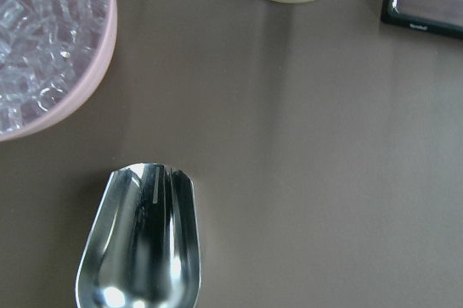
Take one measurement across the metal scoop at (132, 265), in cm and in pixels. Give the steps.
True size ≈ 9.9 cm
Opposite edges: (84, 250), (199, 286)
Size in pixels = √((199 − 84)² + (286 − 250)²) = 121 px
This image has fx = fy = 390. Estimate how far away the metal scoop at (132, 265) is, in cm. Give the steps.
Distance = focal length × true size / size in pixels = 390 × 9.9 / 121 = 31.9 cm
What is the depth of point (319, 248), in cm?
36.8
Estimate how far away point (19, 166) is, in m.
0.354
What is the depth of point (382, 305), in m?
0.369
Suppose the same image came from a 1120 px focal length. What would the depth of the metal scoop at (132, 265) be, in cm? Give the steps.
Distance = focal length × true size / size in pixels = 1120 × 9.9 / 121 = 91.6 cm
